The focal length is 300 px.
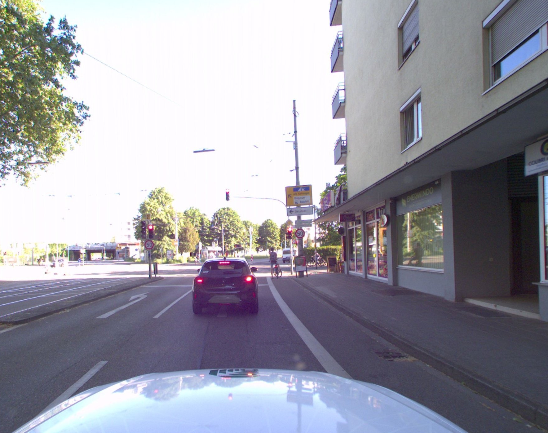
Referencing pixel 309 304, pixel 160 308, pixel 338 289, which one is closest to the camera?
pixel 160 308

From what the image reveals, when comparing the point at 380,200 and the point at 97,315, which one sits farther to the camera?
the point at 380,200

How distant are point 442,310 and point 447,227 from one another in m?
2.36

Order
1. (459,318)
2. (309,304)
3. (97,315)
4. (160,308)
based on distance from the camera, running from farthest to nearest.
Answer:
(309,304) > (160,308) > (97,315) > (459,318)

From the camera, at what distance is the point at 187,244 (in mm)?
60719

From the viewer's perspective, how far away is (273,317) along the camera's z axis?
7.03 metres

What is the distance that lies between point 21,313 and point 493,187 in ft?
39.3

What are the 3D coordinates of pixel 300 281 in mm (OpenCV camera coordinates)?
(1155, 3150, 14593)

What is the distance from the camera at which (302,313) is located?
24.4 ft

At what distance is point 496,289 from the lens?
800 cm

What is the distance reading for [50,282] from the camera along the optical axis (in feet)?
57.5

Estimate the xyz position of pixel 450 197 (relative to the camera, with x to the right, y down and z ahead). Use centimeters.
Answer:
(423, -38, 825)

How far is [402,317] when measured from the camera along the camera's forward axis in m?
6.39

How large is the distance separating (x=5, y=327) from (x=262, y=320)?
18.2 feet

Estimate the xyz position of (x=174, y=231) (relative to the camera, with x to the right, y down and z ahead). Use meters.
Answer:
(-20.14, 2.95, 57.55)

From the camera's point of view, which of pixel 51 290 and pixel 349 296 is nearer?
pixel 349 296

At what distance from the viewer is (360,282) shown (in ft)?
41.5

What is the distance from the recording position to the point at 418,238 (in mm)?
11259

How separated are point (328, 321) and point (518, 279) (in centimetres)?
506

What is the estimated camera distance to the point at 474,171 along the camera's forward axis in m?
8.31

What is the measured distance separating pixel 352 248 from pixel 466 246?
9628 millimetres

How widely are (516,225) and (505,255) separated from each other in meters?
0.88

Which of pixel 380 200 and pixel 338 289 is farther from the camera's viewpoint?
pixel 380 200
